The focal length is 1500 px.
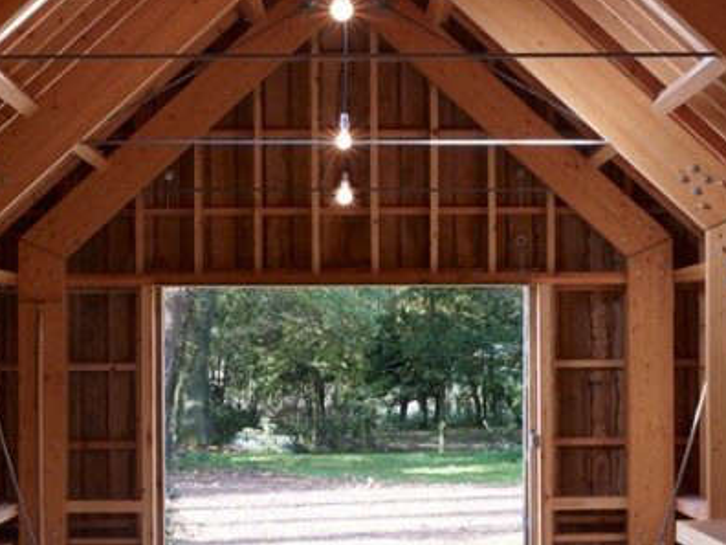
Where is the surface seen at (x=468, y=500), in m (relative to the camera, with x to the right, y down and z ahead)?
(1.48, 3.19, 21.03)

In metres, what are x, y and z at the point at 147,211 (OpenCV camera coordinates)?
(-1.67, -0.47, 11.57)

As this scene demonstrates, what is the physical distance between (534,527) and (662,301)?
2014 millimetres

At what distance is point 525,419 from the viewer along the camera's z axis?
1176cm

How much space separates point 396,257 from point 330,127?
1.14 meters

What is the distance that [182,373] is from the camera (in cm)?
2395

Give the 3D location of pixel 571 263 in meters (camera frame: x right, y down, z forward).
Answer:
(1.62, -0.07, 11.68)

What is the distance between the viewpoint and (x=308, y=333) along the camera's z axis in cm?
2503

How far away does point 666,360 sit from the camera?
37.1ft

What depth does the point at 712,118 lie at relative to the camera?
8.44m

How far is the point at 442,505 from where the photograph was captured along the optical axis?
20.7 meters

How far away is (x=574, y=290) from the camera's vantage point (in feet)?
38.4

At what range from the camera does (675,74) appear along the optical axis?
27.7 feet

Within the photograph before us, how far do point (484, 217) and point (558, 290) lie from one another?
2.65 feet

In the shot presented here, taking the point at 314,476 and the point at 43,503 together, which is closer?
the point at 43,503

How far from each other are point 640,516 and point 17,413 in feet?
15.9

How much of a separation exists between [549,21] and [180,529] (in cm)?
1143

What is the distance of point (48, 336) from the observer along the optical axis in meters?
11.3

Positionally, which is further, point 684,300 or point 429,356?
point 429,356

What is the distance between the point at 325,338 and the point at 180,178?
533 inches
